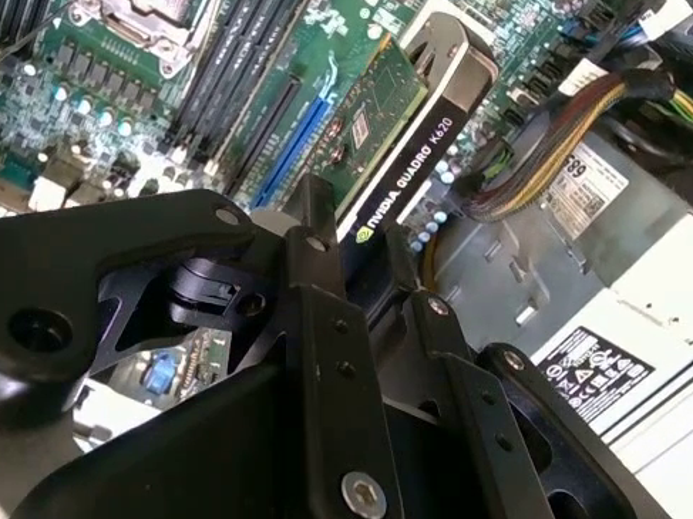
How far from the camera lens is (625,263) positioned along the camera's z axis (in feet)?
0.812

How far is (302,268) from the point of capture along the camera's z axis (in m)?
0.111

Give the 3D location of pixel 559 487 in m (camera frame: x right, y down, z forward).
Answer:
(0.037, 0.039, 0.099)

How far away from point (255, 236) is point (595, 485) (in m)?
0.077

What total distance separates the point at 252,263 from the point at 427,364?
0.130 feet

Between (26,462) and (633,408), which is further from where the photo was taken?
(633,408)

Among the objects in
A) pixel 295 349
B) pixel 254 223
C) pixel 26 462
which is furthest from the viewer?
pixel 254 223

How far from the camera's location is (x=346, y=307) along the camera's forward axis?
0.100m

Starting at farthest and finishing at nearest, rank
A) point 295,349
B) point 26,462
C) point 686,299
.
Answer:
point 686,299 > point 295,349 > point 26,462

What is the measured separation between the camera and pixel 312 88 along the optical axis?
1.109ft

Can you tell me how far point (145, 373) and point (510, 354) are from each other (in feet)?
0.722

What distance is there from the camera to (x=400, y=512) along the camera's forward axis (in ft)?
0.216

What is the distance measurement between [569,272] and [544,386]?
0.170 meters

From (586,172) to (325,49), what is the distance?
0.161 m

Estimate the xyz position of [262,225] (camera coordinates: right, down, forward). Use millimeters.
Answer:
(-19, -8, 127)

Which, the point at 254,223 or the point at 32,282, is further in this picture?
the point at 254,223

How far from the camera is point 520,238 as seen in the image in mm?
317

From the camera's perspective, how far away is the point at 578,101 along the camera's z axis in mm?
280

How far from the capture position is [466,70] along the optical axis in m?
0.133

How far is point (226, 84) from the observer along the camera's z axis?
333 mm

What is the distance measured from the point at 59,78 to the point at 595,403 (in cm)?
34.8

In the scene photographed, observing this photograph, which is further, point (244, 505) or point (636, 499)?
point (636, 499)

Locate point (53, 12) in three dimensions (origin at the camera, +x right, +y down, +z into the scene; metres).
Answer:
(-0.167, -0.141, 0.307)
